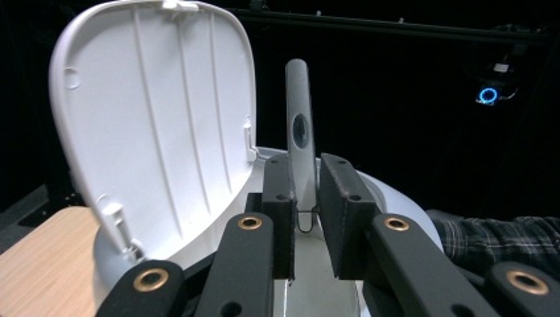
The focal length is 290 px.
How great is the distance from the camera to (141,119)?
16.0 cm

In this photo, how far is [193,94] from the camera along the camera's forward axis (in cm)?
19.8

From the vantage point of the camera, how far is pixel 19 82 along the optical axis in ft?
4.037

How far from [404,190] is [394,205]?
1.282 meters

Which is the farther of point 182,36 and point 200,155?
point 200,155

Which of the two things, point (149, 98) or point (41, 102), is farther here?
point (41, 102)

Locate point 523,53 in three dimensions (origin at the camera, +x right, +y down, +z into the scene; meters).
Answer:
(0.881, -0.381, 1.029)

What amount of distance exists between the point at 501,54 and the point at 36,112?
6.403 feet

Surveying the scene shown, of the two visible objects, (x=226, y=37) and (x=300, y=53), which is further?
(x=300, y=53)

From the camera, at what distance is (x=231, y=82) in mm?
238

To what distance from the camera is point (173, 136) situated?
186 millimetres

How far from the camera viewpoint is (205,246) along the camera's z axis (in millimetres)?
225

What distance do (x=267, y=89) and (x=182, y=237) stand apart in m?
1.095

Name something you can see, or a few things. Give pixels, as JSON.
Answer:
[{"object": "stick", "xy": [300, 141]}]

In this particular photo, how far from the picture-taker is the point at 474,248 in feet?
1.426

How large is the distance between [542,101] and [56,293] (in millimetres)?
1431

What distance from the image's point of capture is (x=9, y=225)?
1.453 m

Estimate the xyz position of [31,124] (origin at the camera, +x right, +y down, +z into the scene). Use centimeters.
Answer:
(-115.7, -15.8, 132.0)
